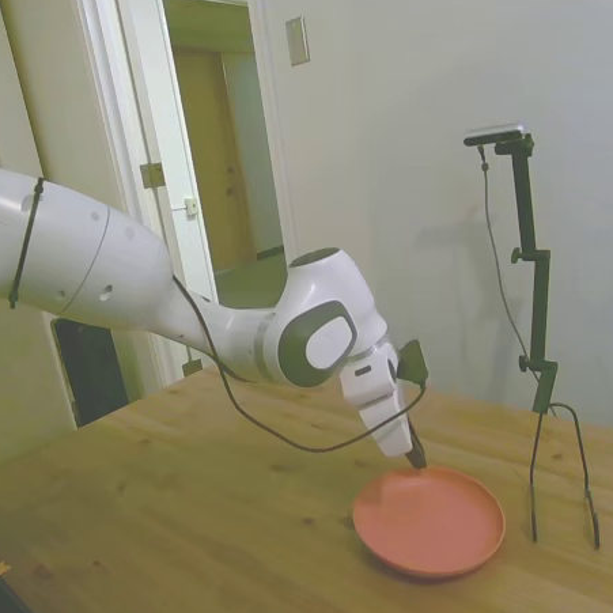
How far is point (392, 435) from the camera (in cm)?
64.1
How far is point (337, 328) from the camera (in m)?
0.610
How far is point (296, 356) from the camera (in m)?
0.583
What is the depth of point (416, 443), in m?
0.744
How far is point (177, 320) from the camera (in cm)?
61.2
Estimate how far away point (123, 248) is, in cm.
45.8
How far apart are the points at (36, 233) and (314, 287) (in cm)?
30.0
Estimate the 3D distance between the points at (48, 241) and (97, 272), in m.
0.044
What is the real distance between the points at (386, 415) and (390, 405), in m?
0.012
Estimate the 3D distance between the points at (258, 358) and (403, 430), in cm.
19.3
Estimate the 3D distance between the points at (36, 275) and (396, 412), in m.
0.409
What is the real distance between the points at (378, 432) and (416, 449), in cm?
13.6
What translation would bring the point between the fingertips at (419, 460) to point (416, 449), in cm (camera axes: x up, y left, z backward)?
2.3, 0.8, 2.5
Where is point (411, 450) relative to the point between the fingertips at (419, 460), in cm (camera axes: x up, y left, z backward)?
2.1, 1.6, 2.4
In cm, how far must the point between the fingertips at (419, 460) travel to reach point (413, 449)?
3.6
